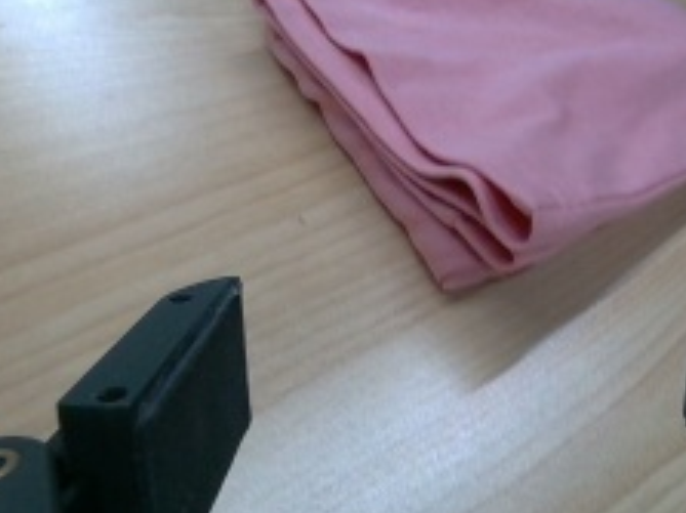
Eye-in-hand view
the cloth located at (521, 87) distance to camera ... 211 mm
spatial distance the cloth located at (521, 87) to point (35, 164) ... 154 mm
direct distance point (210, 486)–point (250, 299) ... 101 mm
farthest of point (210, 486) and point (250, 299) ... Point (250, 299)
